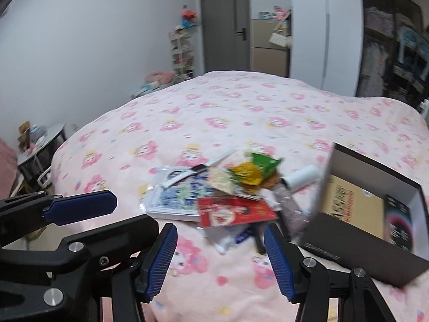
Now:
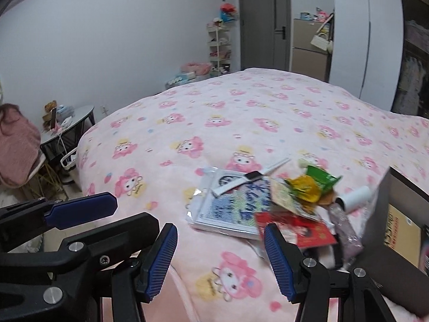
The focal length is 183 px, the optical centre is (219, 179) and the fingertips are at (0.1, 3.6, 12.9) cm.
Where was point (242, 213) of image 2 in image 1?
[187, 200]
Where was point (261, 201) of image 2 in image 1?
[204, 189]
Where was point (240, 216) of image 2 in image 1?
[184, 202]
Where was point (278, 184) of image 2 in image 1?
[219, 172]
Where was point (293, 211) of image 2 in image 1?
[229, 192]
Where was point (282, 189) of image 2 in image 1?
[222, 176]
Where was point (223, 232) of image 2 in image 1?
[169, 217]
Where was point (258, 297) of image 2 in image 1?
[204, 273]
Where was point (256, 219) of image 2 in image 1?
[199, 204]
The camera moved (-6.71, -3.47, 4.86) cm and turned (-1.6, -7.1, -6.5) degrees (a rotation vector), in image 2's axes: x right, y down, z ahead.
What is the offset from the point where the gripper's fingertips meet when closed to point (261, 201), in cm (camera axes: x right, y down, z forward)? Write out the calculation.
Same point in image 1: (204, 189)
Lens distortion: small
With the camera's turn undone = (204, 189) rotated by (1.6, 7.1, 6.5) degrees = (226, 183)
Parallax in x = 226 - 261 = -35 px
Pixels from centre = 226 - 219 = 7 px
Depth = (focal length * move right - pixels from centre * move ahead) / parallax = (183 * (-6.71) - 7 * 4.86) / (-35) = (-1227.93 - 34.02) / (-35) = -1261.95 / (-35) = 36.1 cm
Right of the camera ~ 8.3 cm
Down from the camera ~ 4.5 cm
From the fingertips = (right, down, depth) - fingertips = (8.3, 4.5, 36.1) - (0.1, 3.6, 12.9) = (8.2, 0.9, 23.2) cm
Between the fingers? no
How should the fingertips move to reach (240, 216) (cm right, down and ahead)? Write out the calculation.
Same point in image 1: (184, 202)
Lens distortion: small
With the camera's turn undone = (184, 202) rotated by (1.6, 7.1, 6.5) degrees = (205, 194)
Parallax in x = 205 - 240 = -35 px
Pixels from centre = 205 - 219 = -14 px
Depth = (focal length * move right - pixels from centre * move ahead) / parallax = (183 * (-6.71) - (-14) * 4.86) / (-35) = (-1227.93 - (-68.04)) / (-35) = -1159.89 / (-35) = 33.1 cm
Right of the camera = (x - centre x) * depth / focal length = (240 - 219) * 33.1 / 183 = 3.8 cm
Down from the camera = (y - centre y) * depth / focal length = (216 - 179) * 33.1 / 183 = 6.7 cm
From the fingertips = (right, down, depth) - fingertips = (3.8, 6.7, 33.1) - (0.1, 3.6, 12.9) = (3.7, 3.1, 20.2) cm
Between the fingers? no
